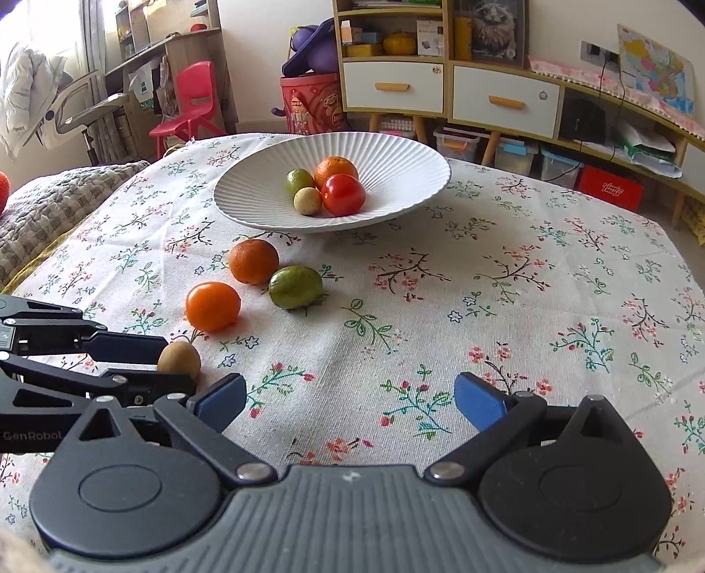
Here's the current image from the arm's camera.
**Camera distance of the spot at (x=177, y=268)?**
0.256 m

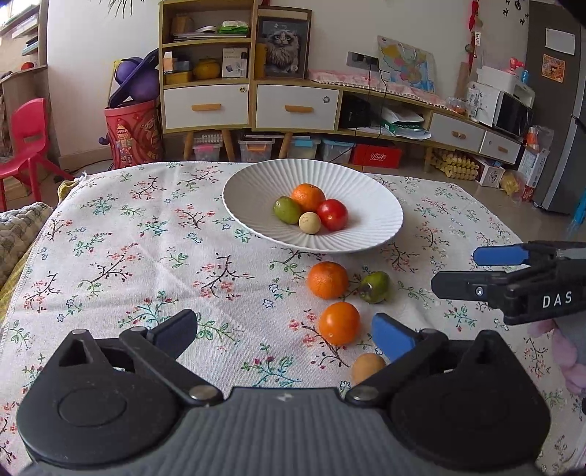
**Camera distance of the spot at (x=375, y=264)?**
0.286 m

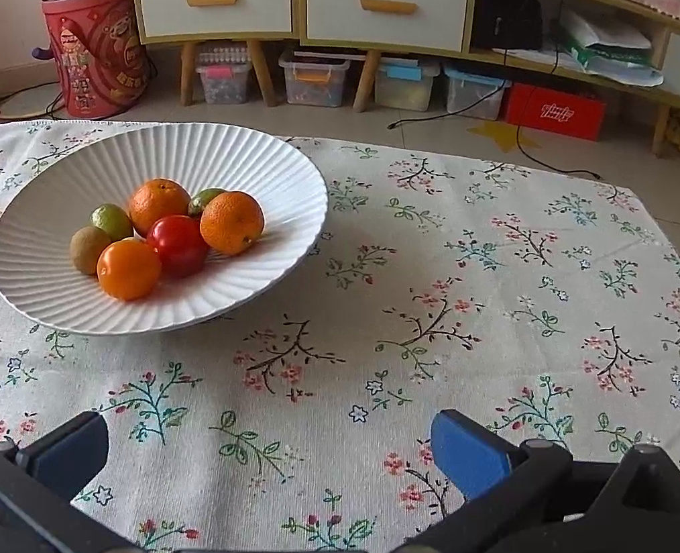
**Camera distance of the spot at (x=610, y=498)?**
0.066 m

